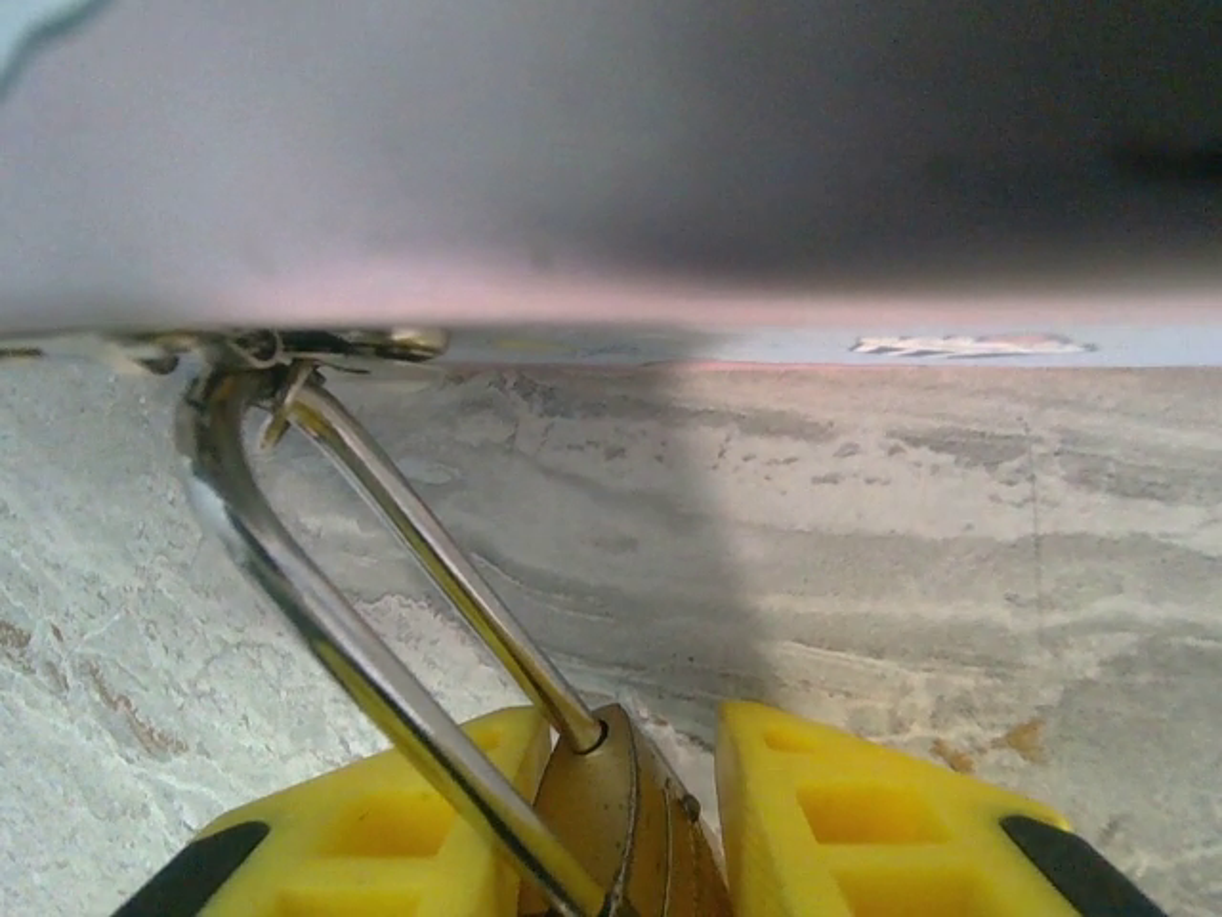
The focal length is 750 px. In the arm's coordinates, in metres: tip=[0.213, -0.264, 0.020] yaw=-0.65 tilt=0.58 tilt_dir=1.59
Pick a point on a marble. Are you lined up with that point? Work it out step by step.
Marble: at (957, 564)
Spot straight below the gripper: (622, 736)
Offset right in the picture: about 0.038 m
Offset up in the picture: about 0.023 m
Picture right, in the arm's axes = (cos(yaw), sin(yaw)) = (cos(-0.65), sin(-0.65)) = (0.796, -0.605)
Picture up, in the arm's axes = (-sin(yaw), cos(yaw)) = (0.605, 0.796)
Move = offset right * picture right + offset up * picture up = 0.038 * (0.796, -0.605) + 0.023 * (0.605, 0.796) = (0.044, -0.005) m
New position = tip + move = (0.213, -0.264) + (0.044, -0.005) = (0.257, -0.269) m
Length of the move = sqrt(0.044^2 + (-0.005)^2) = 0.044 m
Lined up (within 0.02 m)? 0.044 >= 0.02, so no
